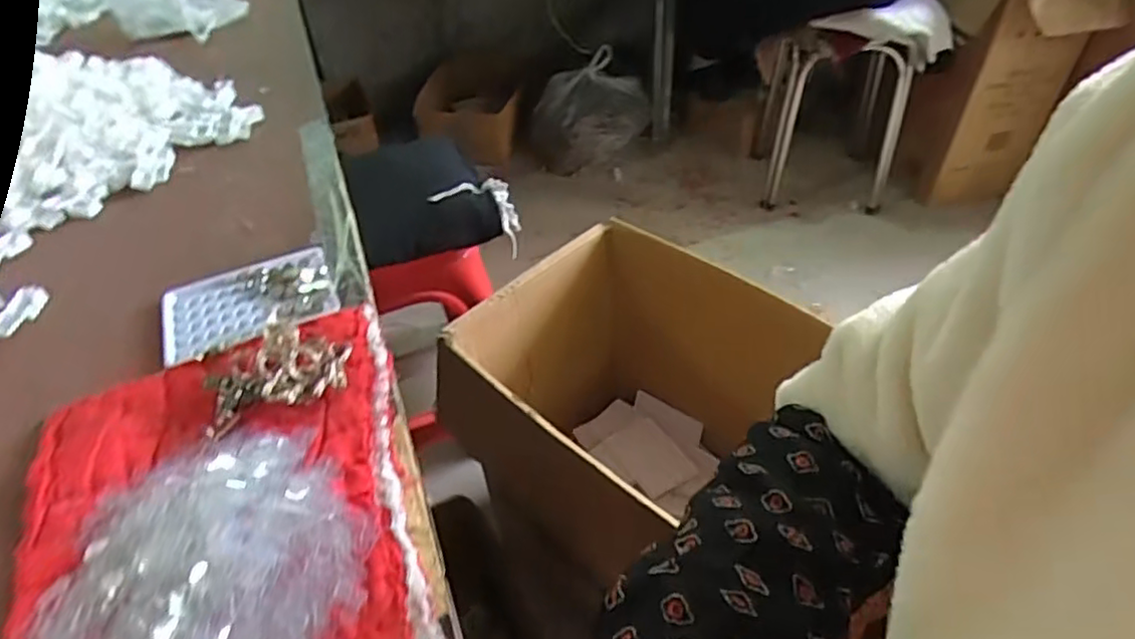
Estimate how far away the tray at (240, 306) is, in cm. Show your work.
Edge pixels: (161, 332), (331, 279)
Physical span: about 14.5 cm
Span in pixels = sqrt((331 - 161)^2 + (332 - 279)^2) = 178 px
Focal length: about 670 px
Distance = focal length * physical span / span in pixels = 670 * 14.5 / 178 = 54.6 cm
